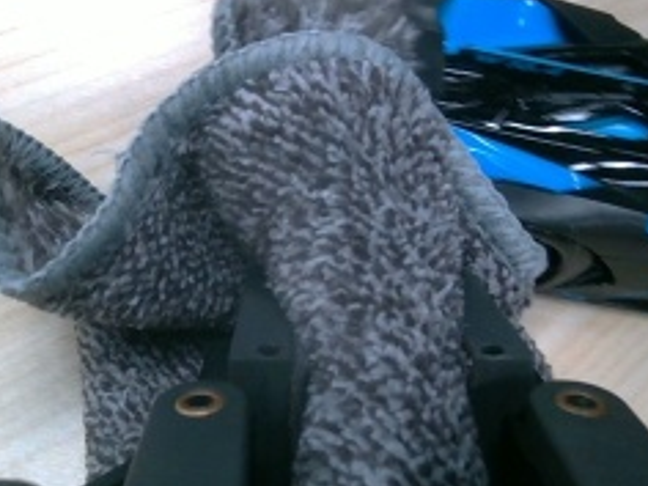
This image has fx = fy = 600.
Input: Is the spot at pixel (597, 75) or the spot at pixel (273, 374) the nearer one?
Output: The spot at pixel (273, 374)
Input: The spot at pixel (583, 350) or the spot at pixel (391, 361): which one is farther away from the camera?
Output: The spot at pixel (583, 350)
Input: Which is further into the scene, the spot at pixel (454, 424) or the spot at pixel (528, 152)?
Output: The spot at pixel (528, 152)
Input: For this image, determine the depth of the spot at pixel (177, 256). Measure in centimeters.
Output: Roughly 8 centimetres
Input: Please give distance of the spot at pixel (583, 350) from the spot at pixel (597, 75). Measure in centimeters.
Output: Roughly 6 centimetres
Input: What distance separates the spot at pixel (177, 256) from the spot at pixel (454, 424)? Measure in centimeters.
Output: Roughly 4 centimetres
